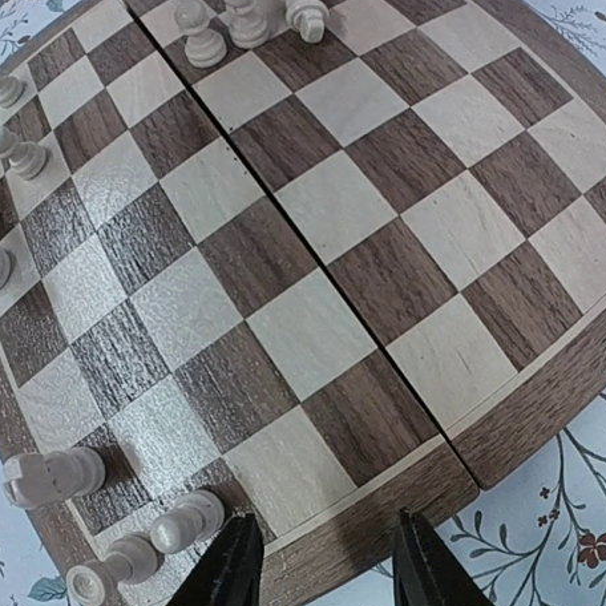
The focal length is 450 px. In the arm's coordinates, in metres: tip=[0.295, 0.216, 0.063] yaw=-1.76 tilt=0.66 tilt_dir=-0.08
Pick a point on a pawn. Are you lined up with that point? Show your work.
Pawn: at (28, 158)
Where the gripper would land, going straight down: (333, 503)
Error right in the image ~ -0.120 m
Error up in the image ~ 0.124 m
Image right, in the arm's axes = (cos(yaw), sin(yaw)) = (cos(-1.76), sin(-1.76)) = (-0.188, -0.982)
Image up, in the arm's axes = (-sin(yaw), cos(yaw)) = (0.982, -0.188)
Move = error right * image right + error up * image up = -0.120 * (-0.188, -0.982) + 0.124 * (0.982, -0.188) = (0.144, 0.095) m
Target = tip + move = (0.295, 0.216) + (0.144, 0.095) = (0.439, 0.311) m
Distance to move = sqrt(0.144**2 + 0.095**2) = 0.173 m
Lined up (within 0.02 m)? 0.173 >= 0.02, so no
